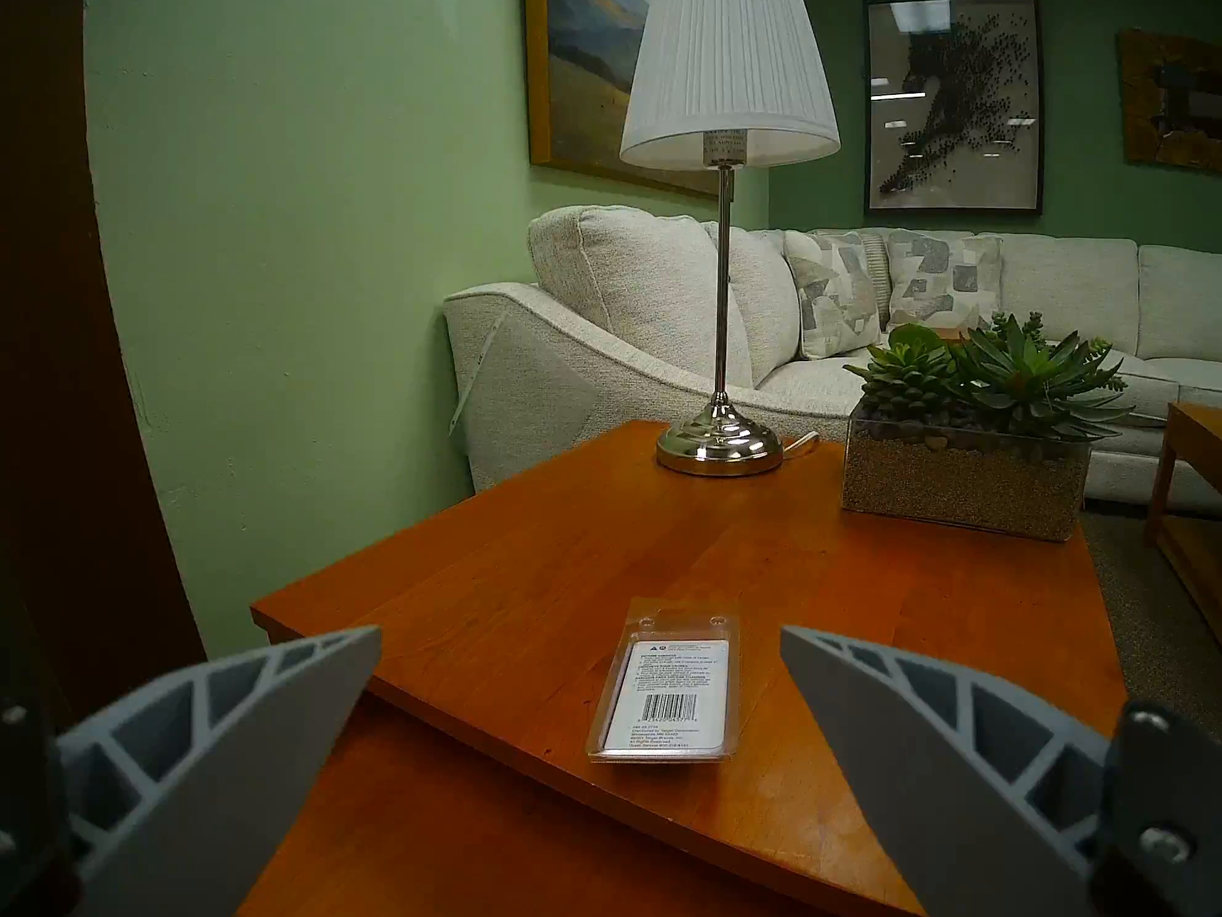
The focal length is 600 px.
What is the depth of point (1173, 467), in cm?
153.4
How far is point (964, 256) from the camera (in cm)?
221.2
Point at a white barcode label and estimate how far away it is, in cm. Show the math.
Location: (670, 710)
Edges: (617, 698), (726, 700)
Apparent span = √((726 − 617)² + (700 − 698)²) = 109 px
Actual span ≈ 5.7 cm
Distance = focal length × actual span / apparent span = 600 × 5.7 / 109 = 31.4 cm
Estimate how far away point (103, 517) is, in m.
0.617
